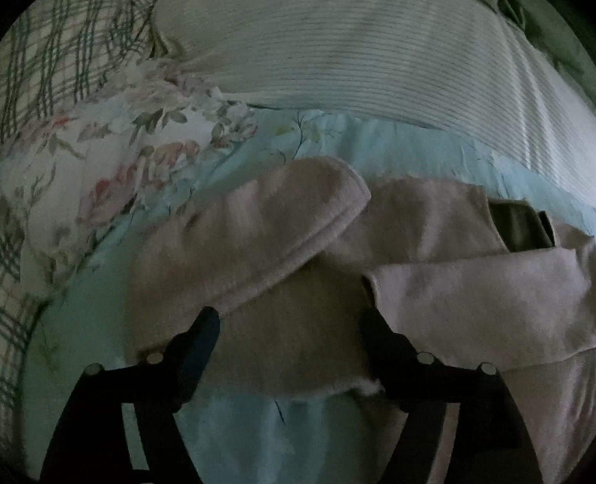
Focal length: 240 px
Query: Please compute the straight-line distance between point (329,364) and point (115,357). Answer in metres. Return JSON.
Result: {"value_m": 0.178}
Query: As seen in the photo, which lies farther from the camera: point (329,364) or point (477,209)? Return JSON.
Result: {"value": "point (477,209)"}
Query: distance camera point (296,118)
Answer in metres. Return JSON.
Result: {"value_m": 0.337}
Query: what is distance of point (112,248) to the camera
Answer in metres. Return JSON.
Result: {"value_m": 0.215}
